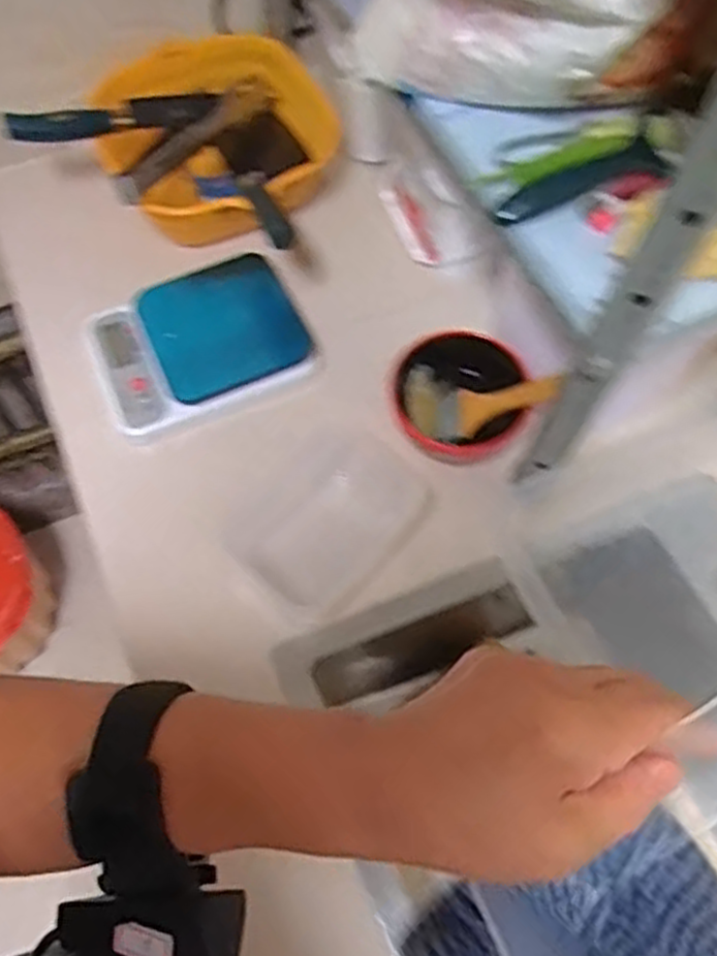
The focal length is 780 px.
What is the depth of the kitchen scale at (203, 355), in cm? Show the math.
Opposite edges: (104, 377), (294, 303)
Physical size: about 18.9 cm
Size in pixels = sqrt((294 - 104)^2 + (377 - 303)^2) = 204 px
Depth = focal length * physical size / size in pixels = 780 * 18.9 / 204 = 72.3 cm
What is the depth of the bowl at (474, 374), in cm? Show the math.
Opposite edges: (393, 412), (530, 412)
Physical size: about 11.6 cm
Size in pixels = 530 - 393 = 137 px
Depth = focal length * physical size / size in pixels = 780 * 11.6 / 137 = 66.0 cm
